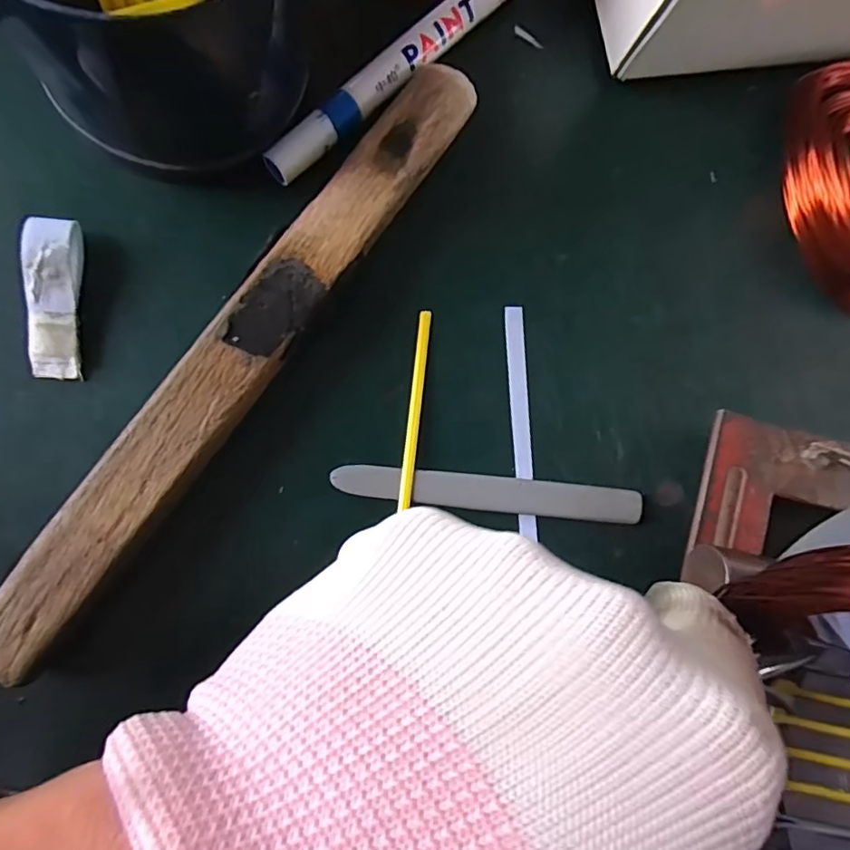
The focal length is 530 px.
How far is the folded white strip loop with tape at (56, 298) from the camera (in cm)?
20.2
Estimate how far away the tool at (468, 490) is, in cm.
22.4
